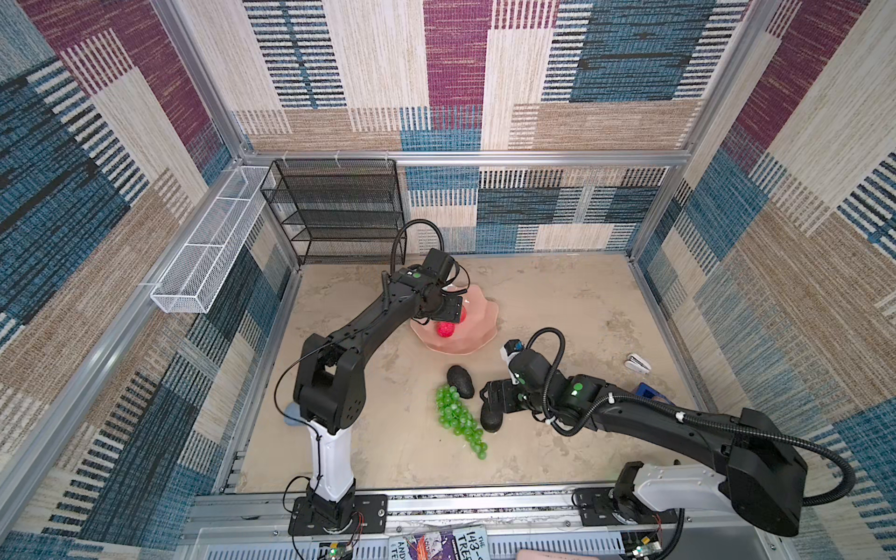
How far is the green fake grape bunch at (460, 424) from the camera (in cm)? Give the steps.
Real span ≈ 18.9 cm
Edges: (438, 389), (482, 460)
Apparent span = sqrt((482 - 438)^2 + (460 - 389)^2) = 84 px
Focal length ≈ 350 px
Distance = focal length * real span / apparent span = 350 * 18.9 / 84 = 78.7 cm
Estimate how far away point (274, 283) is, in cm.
113.8
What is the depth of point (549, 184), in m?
1.07
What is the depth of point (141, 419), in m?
0.65
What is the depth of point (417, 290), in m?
0.64
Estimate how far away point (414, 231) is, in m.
1.20
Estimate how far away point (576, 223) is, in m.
1.19
